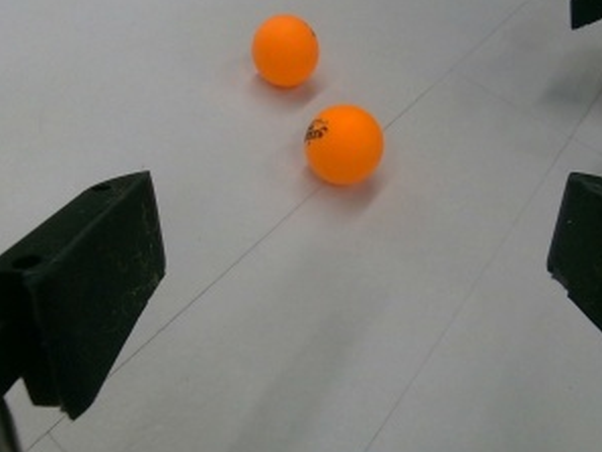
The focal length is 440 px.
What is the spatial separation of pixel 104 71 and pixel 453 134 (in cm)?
21.5

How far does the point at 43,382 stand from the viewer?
6.8 cm

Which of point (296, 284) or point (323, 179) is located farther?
point (323, 179)

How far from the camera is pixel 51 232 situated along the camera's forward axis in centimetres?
7.3

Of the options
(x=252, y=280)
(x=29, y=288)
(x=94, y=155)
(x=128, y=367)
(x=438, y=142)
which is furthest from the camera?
(x=438, y=142)

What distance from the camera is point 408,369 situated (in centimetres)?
18.1

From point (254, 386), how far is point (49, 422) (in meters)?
0.07

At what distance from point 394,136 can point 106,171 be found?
159 millimetres

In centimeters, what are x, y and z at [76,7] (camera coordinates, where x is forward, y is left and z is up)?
(30.7, 15.1, 14.8)

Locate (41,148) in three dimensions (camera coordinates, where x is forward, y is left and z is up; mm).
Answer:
(232, 132, 39)

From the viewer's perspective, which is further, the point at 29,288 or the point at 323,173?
the point at 323,173

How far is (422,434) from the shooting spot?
0.17 meters

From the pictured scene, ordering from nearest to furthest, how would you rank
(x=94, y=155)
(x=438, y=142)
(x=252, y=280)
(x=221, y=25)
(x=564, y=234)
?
(x=564, y=234) → (x=252, y=280) → (x=94, y=155) → (x=438, y=142) → (x=221, y=25)

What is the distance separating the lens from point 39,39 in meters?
0.28

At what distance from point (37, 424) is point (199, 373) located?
57mm

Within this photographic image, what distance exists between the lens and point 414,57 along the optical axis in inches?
12.24

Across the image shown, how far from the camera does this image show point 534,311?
20.1 cm

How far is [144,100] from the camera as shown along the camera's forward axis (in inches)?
10.22

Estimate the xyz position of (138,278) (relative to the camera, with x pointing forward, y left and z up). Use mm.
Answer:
(89, 32, -10)

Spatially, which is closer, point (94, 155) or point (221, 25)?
point (94, 155)

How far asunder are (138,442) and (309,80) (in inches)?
8.71

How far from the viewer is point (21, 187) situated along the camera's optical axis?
218 mm

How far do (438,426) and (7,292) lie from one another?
0.16m
